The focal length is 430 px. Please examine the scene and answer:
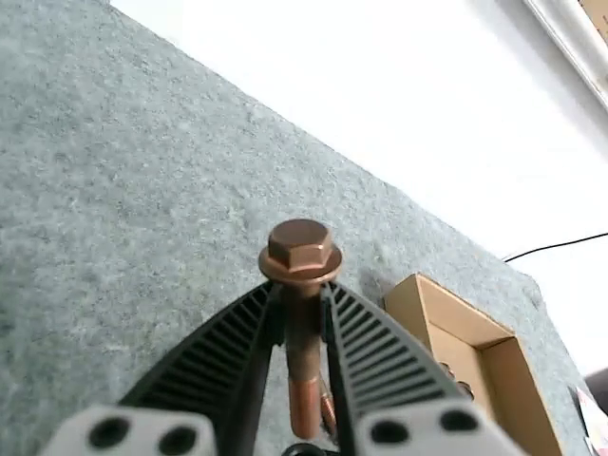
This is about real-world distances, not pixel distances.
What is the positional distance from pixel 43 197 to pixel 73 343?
0.267ft

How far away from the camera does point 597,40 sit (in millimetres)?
465

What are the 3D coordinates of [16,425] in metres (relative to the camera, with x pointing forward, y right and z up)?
(0.156, -0.105, -0.072)

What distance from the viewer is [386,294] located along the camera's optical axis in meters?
0.385

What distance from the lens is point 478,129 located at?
0.527 m

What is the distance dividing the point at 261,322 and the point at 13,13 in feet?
1.016

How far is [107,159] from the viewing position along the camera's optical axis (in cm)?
26.8

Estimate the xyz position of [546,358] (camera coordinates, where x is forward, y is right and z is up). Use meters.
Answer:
(0.609, 0.344, -0.184)

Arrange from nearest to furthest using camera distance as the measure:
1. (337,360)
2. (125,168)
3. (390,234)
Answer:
(337,360) < (125,168) < (390,234)

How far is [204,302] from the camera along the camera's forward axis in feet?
0.823

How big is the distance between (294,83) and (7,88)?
267 millimetres

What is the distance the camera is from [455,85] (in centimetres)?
47.8

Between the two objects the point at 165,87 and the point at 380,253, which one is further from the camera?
the point at 380,253

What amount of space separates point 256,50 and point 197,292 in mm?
271

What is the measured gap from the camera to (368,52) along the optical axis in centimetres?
43.7

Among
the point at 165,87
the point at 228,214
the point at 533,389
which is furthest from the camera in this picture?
the point at 533,389

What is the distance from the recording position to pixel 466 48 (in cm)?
44.9

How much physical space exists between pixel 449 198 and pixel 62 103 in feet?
1.607

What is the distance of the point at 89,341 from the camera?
7.59 inches

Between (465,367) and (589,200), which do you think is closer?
(465,367)

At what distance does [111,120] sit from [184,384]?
0.828 ft

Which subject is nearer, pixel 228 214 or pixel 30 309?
pixel 30 309

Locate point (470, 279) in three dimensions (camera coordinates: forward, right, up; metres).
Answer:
(0.589, 0.229, -0.070)
